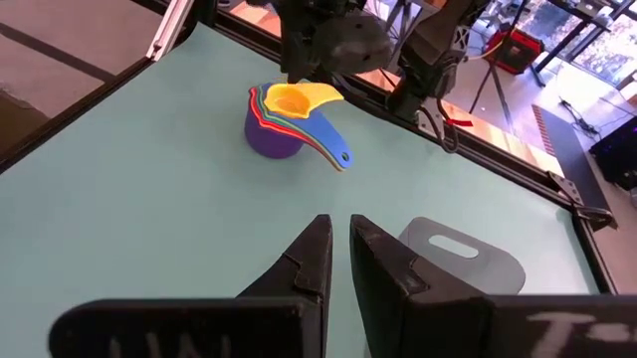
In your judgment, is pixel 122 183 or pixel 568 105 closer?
pixel 122 183

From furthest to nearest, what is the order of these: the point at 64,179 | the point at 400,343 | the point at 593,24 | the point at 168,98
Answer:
1. the point at 593,24
2. the point at 168,98
3. the point at 64,179
4. the point at 400,343

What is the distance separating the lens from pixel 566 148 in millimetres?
2893

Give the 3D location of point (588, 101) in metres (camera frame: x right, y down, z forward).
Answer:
(3.129, -0.865, 3.679)

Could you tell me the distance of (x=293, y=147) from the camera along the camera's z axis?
40.9 cm

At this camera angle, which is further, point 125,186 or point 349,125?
point 349,125

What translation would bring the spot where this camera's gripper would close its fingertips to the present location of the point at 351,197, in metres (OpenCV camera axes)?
(0.036, 0.008, 0.319)

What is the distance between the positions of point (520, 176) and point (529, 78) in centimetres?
398.0

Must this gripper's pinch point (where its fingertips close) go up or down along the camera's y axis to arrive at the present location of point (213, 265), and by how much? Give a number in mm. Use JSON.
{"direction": "down", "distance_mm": 66}

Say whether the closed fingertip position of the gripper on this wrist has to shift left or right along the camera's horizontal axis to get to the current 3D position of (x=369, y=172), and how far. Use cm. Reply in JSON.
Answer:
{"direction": "right", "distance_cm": 6.6}

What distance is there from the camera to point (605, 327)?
0.113ft

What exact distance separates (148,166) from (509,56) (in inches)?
164.46

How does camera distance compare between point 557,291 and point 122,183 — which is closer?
point 122,183

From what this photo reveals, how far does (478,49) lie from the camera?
11.561 ft

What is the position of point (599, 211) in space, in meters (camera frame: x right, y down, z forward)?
(0.510, 0.062, 0.577)

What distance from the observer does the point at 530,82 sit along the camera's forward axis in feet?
12.07

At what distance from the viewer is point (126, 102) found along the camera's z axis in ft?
1.28

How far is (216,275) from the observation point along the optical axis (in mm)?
304

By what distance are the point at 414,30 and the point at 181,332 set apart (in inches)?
20.15

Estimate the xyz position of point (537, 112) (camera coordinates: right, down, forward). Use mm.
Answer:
(2205, -641, 3195)

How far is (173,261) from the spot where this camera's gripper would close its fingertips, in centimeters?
24.5

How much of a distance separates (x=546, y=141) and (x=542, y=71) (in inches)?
63.46

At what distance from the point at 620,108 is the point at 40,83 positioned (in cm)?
521.7

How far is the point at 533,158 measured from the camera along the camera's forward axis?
2.223 feet

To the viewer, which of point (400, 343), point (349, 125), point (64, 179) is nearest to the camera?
point (400, 343)

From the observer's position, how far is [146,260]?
0.953 feet

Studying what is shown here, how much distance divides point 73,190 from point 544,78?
4.79 m
